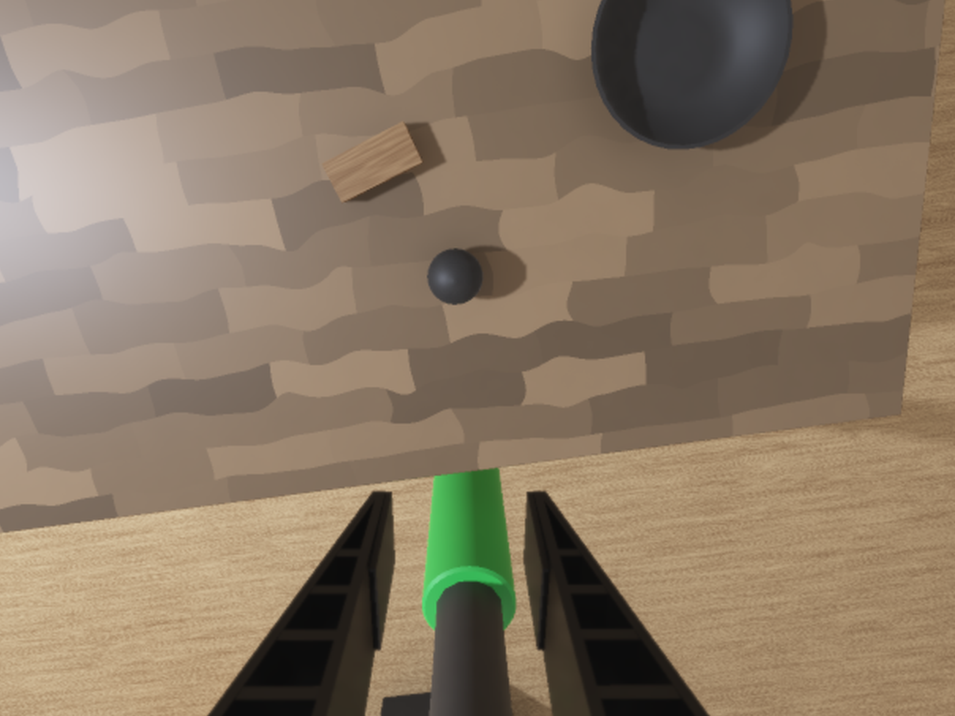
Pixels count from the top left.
The sideways correction needed to align the end effector with the ball at [454, 277] is 4 mm left.
The in-plane displacement between the gripper axis and the bowl at [691, 37] amounts to 164 mm right and 152 mm up.
Only counting the approach direction, the block at [372, 162] is forward of the fingertip plane by 330 mm.
Right now, pixel [677, 78] is 397 mm from the gripper tips.
